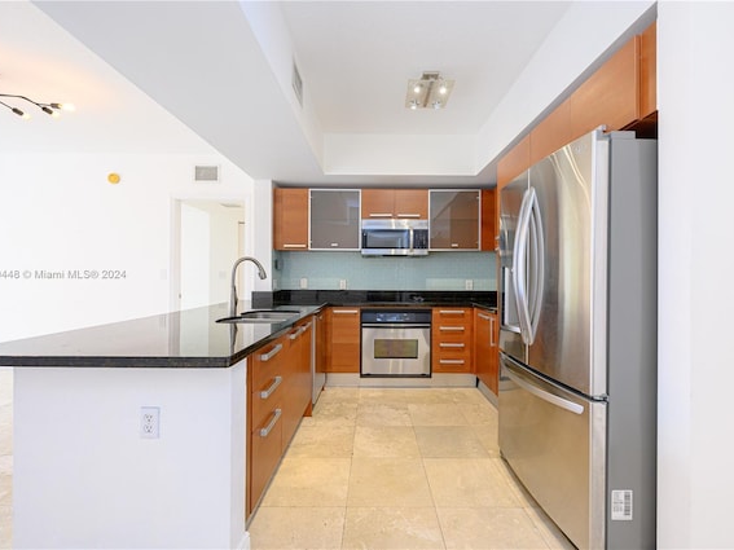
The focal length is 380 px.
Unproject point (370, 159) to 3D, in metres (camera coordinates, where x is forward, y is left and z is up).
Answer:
(4.00, -0.04, 1.21)

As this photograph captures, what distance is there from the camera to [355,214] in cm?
435

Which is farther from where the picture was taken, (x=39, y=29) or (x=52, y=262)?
(x=52, y=262)

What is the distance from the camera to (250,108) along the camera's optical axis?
2340 mm

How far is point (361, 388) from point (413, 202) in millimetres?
2137

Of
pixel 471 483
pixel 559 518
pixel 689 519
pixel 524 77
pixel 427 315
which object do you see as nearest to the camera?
pixel 689 519

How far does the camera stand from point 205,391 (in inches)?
54.4

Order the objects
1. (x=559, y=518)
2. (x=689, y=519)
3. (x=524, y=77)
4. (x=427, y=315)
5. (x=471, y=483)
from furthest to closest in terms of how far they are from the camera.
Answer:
1. (x=427, y=315)
2. (x=524, y=77)
3. (x=471, y=483)
4. (x=559, y=518)
5. (x=689, y=519)

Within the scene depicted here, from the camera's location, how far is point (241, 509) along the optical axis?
151 cm

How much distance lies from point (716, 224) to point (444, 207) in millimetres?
3166

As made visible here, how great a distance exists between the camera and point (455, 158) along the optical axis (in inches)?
159

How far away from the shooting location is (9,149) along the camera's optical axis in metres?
4.59

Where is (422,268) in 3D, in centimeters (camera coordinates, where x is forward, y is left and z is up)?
(472, -69, 8)

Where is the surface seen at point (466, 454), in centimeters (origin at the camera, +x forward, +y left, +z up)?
(251, -66, -119)

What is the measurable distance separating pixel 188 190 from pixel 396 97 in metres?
2.84

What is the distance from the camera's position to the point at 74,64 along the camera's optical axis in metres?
2.66

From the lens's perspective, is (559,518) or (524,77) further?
(524,77)

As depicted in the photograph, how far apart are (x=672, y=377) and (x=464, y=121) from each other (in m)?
2.95

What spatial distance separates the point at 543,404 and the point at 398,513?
2.91 ft

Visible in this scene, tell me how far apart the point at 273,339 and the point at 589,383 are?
4.62 feet

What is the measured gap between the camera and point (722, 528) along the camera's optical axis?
1249 millimetres

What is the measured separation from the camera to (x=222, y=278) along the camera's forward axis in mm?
6845
